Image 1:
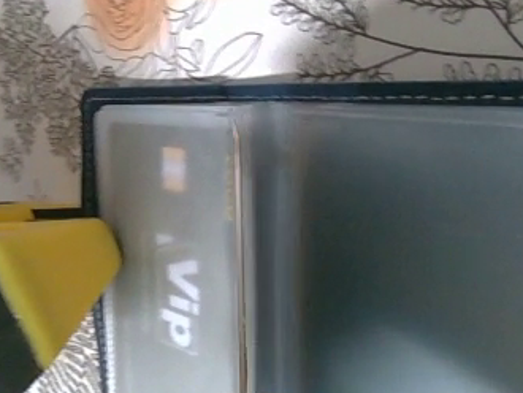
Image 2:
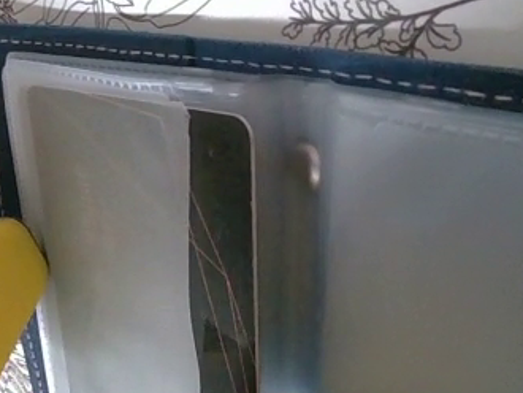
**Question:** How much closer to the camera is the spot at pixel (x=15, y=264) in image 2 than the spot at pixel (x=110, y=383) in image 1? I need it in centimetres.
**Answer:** 7.0 cm

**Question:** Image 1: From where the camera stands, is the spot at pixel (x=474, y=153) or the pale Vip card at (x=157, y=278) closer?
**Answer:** The spot at pixel (x=474, y=153)

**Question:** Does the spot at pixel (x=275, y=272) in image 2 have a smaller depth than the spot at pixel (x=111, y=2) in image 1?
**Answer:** Yes

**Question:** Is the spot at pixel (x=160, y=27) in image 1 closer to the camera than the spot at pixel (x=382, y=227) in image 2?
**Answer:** No

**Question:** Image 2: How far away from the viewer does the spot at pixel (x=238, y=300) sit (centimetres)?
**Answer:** 9.0 cm

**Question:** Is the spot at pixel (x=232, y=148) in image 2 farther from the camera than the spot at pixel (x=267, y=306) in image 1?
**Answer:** No

